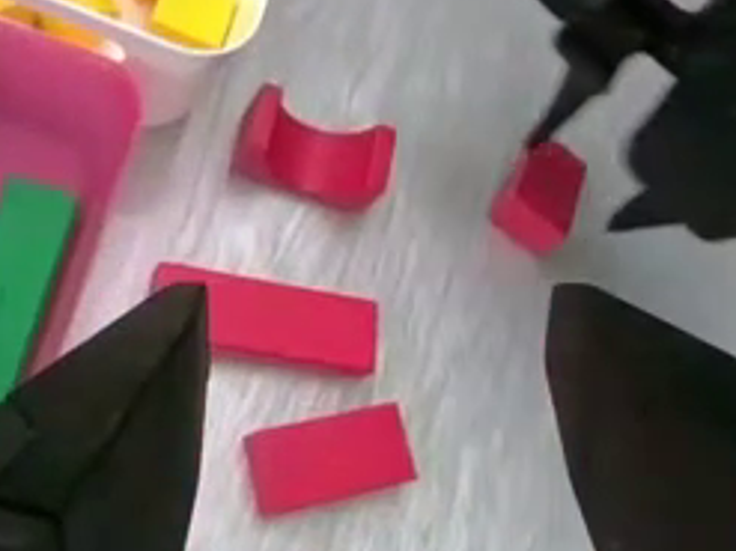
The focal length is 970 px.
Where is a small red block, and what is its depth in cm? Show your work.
Pixel: (335, 457)
Opposite edges: (250, 478), (407, 441)
Span in pixels = sqrt((407 - 250)^2 + (478 - 441)^2) = 161 px
Actual span: about 6.3 cm
Distance from the camera = focal length * actual span / span in pixels = 970 * 6.3 / 161 = 38.0 cm
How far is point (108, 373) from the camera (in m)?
0.081
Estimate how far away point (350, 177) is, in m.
0.404
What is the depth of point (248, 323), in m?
0.365
